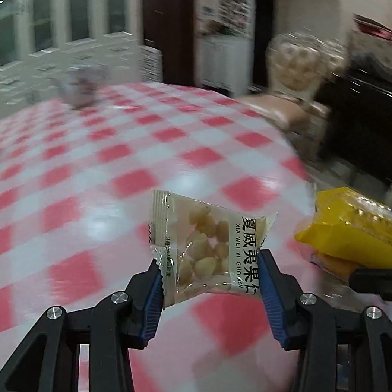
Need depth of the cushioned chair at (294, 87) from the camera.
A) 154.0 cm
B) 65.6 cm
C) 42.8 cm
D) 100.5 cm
A

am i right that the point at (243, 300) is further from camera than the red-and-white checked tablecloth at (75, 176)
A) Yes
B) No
B

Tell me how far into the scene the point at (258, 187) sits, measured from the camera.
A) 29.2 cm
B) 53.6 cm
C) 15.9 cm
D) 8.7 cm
A

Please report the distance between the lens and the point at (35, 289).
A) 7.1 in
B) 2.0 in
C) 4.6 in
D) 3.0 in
A

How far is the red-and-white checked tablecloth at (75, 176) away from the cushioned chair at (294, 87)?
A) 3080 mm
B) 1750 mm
B

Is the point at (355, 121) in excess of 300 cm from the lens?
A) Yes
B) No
B

